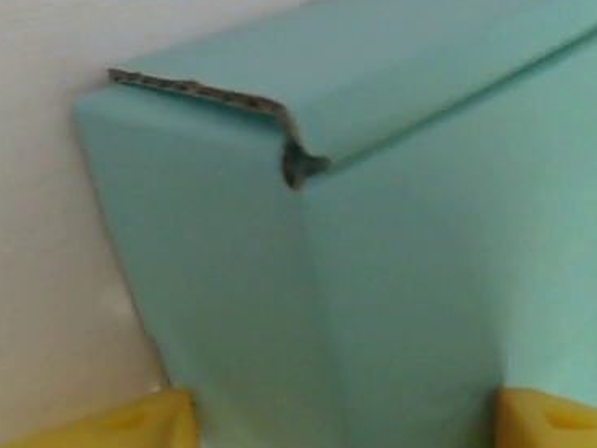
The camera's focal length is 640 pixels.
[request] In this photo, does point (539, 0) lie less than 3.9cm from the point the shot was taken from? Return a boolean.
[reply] False
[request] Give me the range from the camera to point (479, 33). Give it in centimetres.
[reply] 6.3cm, roughly.
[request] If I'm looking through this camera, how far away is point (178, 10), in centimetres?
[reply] 8.2cm from the camera.
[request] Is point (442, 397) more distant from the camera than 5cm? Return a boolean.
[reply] True
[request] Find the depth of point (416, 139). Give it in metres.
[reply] Around 0.060m.
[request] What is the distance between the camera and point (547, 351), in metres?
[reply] Point (547, 351) sits about 0.092m away.
